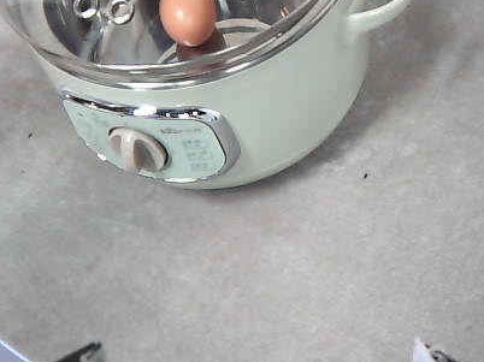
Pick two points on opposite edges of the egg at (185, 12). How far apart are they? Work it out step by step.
Real size ≈ 4.2 cm
Edges: (159, 12), (216, 12)
Apparent size = 216 − 159 = 57 px
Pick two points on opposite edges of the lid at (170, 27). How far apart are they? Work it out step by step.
Real size ≈ 19.2 cm
Edges: (13, 27), (311, 27)
Apparent size = 311 − 13 = 298 px
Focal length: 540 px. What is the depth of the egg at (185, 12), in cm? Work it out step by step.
Distance from the camera = focal length × real size ÷ apparent size = 540 × 4.2 ÷ 57 = 39.8 cm
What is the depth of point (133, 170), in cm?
36.8
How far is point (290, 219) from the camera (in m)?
0.42
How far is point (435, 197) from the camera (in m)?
0.41
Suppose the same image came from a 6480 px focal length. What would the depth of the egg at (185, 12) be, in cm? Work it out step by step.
Distance from the camera = focal length × real size ÷ apparent size = 6480 × 4.2 ÷ 57 = 477.5 cm
